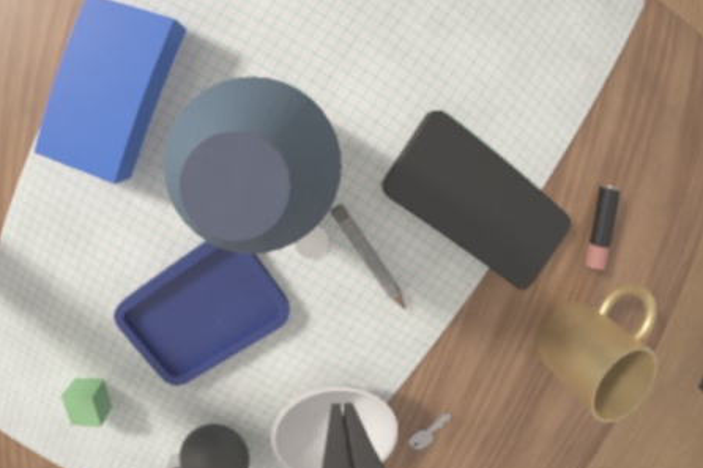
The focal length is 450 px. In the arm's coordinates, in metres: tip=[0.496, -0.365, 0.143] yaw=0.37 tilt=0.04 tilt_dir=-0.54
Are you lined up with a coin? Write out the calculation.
Coin: pixel (314, 243)
Going straight down, the gripper lands at: (311, 238)
Gap right in the image ≈ 0.002 m
Gap up in the image ≈ -0.003 m
Image right, in the arm's axes = (cos(yaw), sin(yaw)) = (cos(0.37), sin(0.37)) = (0.932, 0.362)
Image up, in the arm's axes = (-sin(yaw), cos(yaw)) = (-0.362, 0.932)
Move = gap right × image right + gap up × image up = 0.002 × (0.932, 0.362) + (-0.003) × (-0.362, 0.932) = (0.003, -0.002) m
New position = tip + move = (0.496, -0.365) + (0.003, -0.002) = (0.499, -0.367) m
Length of the move = √(0.003² + (-0.002)²) = 0.004 m
Lined up (within 0.02 m)? 0.004 < 0.02, so yes
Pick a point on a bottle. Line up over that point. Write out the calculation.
Bottle: pixel (248, 167)
Going straight down, the gripper lands at: (311, 238)
Gap right in the image ≈ -0.024 m
Gap up in the image ≈ 0.066 m
Image right, in the arm's axes = (cos(yaw), sin(yaw)) = (cos(0.37), sin(0.37)) = (0.932, 0.362)
Image up, in the arm's axes = (-sin(yaw), cos(yaw)) = (-0.362, 0.932)
Move = gap right × image right + gap up × image up = -0.024 × (0.932, 0.362) + 0.066 × (-0.362, 0.932) = (-0.046, 0.053) m
New position = tip + move = (0.496, -0.365) + (-0.046, 0.053) = (0.450, -0.312) m
Length of the move = √((-0.046)² + 0.053²) = 0.070 m
Lined up before the move (within 0.02 m)? 0.070 ≥ 0.02, so no
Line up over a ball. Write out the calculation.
Ball: pixel (215, 457)
Going straight down, the gripper lands at: (311, 238)
Gap right in the image ≈ -0.074 m
Gap up in the image ≈ -0.150 m
Image right, in the arm's axes = (cos(yaw), sin(yaw)) = (cos(0.37), sin(0.37)) = (0.932, 0.362)
Image up, in the arm's axes = (-sin(yaw), cos(yaw)) = (-0.362, 0.932)
Move = gap right × image right + gap up × image up = -0.074 × (0.932, 0.362) + (-0.150) × (-0.362, 0.932) = (-0.015, -0.167) m
New position = tip + move = (0.496, -0.365) + (-0.015, -0.167) = (0.481, -0.532) m
Length of the move = √((-0.015)² + (-0.167)²) = 0.168 m
Lined up before the move (within 0.02 m)? 0.168 ≥ 0.02, so no
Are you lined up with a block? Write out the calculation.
Block: pixel (107, 89)
Going straight down, the gripper lands at: (311, 238)
Gap right in the image ≈ -0.122 m
Gap up in the image ≈ 0.105 m
Image right, in the arm's axes = (cos(yaw), sin(yaw)) = (cos(0.37), sin(0.37)) = (0.932, 0.362)
Image up, in the arm's axes = (-sin(yaw), cos(yaw)) = (-0.362, 0.932)
Move = gap right × image right + gap up × image up = -0.122 × (0.932, 0.362) + 0.105 × (-0.362, 0.932) = (-0.152, 0.054) m
New position = tip + move = (0.496, -0.365) + (-0.152, 0.054) = (0.344, -0.311) m
Length of the move = √((-0.152)² + 0.054²) = 0.161 m
Lined up (within 0.02 m)? 0.161 ≥ 0.02, so no
